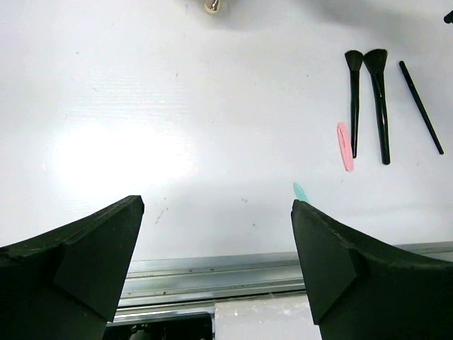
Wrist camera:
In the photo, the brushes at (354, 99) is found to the right of the gripper.
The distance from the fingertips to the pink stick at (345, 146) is 36.3 cm.
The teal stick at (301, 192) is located 31.5 cm from the end effector's fingertips.
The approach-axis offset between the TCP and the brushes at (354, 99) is 29.8 cm.
